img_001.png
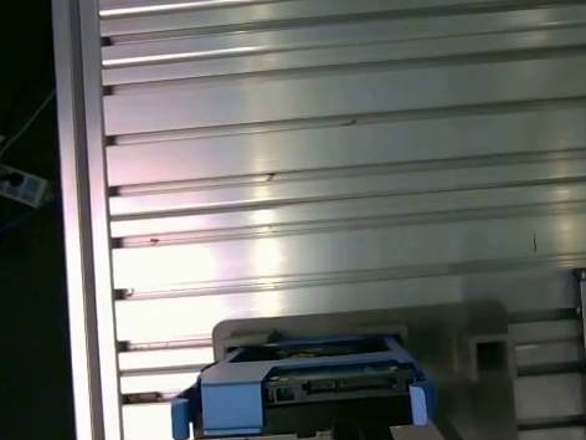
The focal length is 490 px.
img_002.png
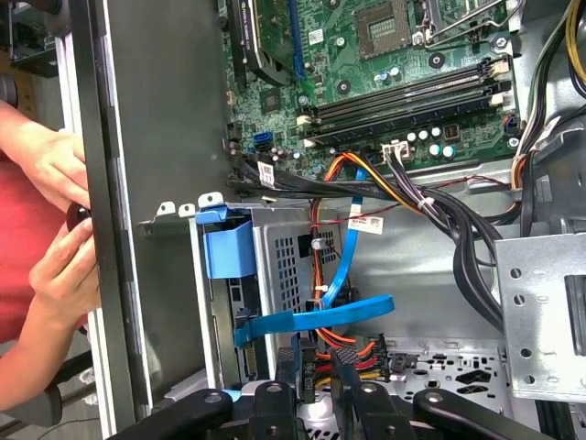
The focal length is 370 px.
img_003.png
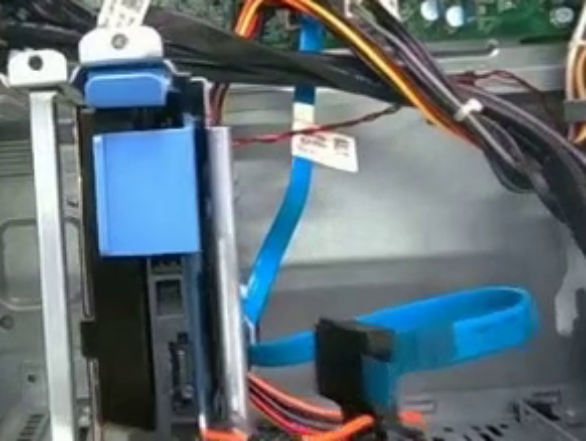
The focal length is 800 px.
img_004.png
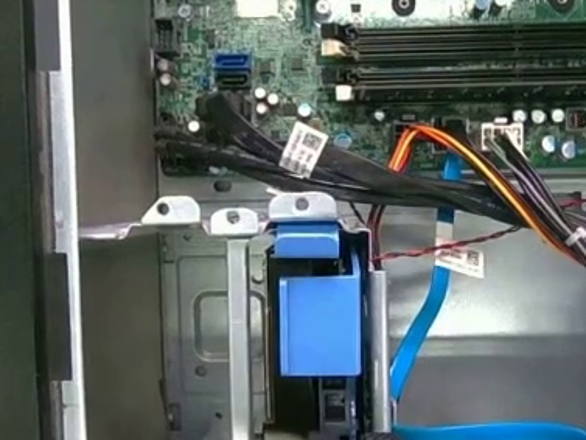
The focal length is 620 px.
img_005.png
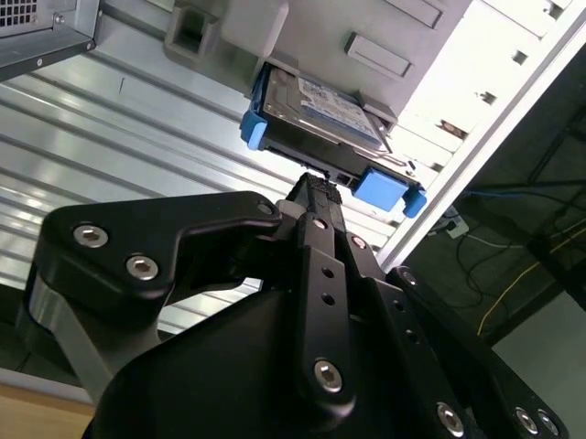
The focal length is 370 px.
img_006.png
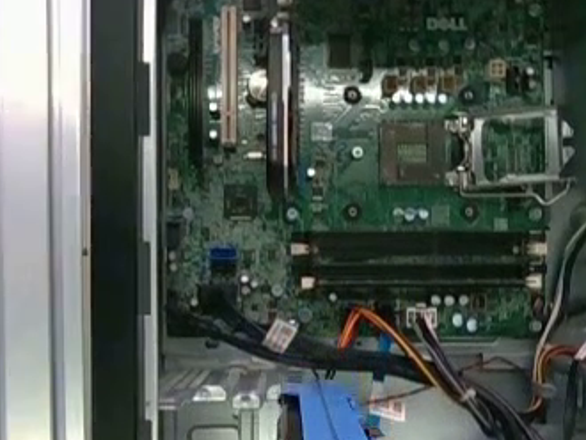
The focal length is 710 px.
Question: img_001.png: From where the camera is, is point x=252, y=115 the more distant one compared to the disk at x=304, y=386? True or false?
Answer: true

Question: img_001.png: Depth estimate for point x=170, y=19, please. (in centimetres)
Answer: about 40.6 cm

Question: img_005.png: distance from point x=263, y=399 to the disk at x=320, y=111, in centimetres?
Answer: about 20.2 cm

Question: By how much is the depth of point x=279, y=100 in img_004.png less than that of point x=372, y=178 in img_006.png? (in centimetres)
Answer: 16.0 cm

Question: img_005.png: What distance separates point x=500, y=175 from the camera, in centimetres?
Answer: about 123.9 cm

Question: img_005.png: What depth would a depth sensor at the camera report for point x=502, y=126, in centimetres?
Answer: about 35.8 cm

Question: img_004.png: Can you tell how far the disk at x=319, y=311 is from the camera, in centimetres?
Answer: about 16.1 cm

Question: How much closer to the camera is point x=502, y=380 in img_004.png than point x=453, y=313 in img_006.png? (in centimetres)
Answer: 12.9 cm

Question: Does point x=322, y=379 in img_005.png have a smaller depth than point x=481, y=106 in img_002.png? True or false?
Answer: true

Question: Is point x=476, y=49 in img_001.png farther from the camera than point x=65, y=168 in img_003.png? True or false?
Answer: true

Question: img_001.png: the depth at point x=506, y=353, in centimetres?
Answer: about 31.1 cm

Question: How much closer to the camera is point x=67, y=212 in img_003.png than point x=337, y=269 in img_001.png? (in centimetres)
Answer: 20.1 cm

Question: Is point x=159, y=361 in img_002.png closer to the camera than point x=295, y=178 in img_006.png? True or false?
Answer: true

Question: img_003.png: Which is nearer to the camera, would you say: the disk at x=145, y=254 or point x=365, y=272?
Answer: the disk at x=145, y=254

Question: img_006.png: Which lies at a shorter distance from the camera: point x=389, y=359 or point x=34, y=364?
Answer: point x=389, y=359

